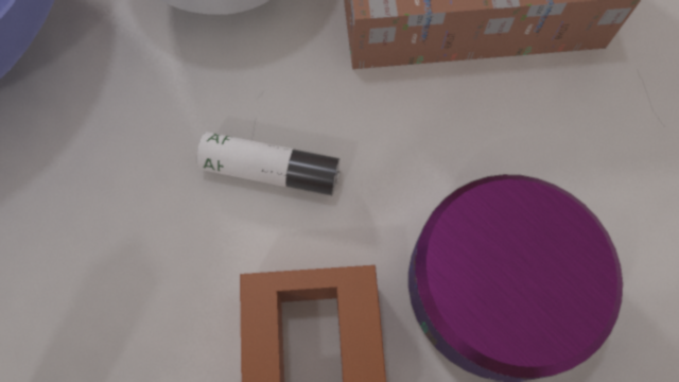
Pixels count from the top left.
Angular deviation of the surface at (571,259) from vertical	90 degrees
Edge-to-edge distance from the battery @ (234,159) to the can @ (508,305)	0.044 metres
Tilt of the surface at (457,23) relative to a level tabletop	90 degrees
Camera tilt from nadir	20 degrees
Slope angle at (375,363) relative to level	0 degrees
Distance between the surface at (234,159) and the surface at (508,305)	0.135 metres
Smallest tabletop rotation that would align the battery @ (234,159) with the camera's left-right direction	12 degrees
